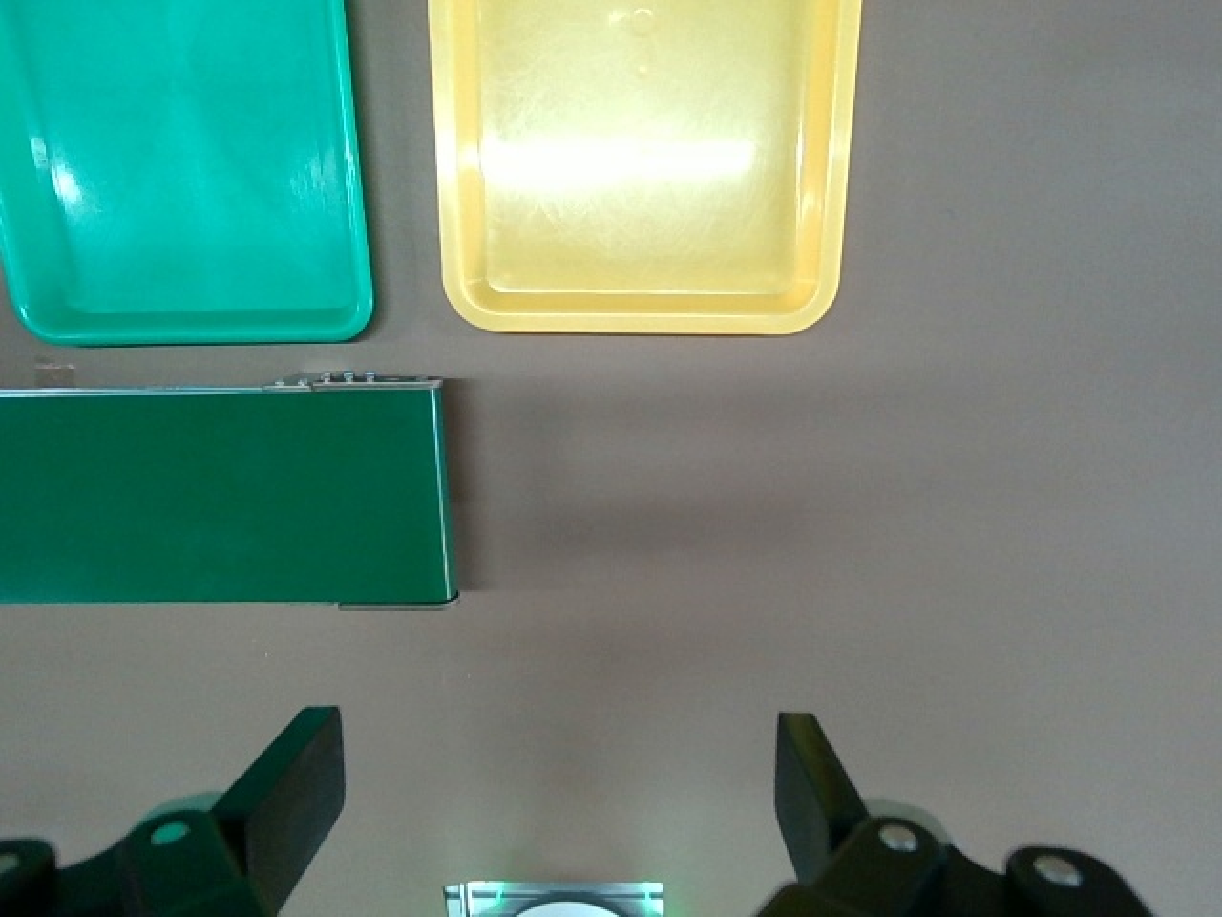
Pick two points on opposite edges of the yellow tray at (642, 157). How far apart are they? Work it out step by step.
Real size ≈ 26.2 cm
Edges: (440, 167), (846, 167)
Apparent size = 846 - 440 = 406 px
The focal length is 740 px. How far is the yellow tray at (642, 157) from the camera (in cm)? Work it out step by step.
Depth = focal length × real size / apparent size = 740 × 26.2 / 406 = 47.8 cm
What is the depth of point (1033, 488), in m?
0.552
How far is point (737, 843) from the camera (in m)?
0.644
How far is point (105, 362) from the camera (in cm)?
54.1
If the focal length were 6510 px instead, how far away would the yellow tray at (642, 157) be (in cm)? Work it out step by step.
Depth = focal length × real size / apparent size = 6510 × 26.2 / 406 = 420.1 cm
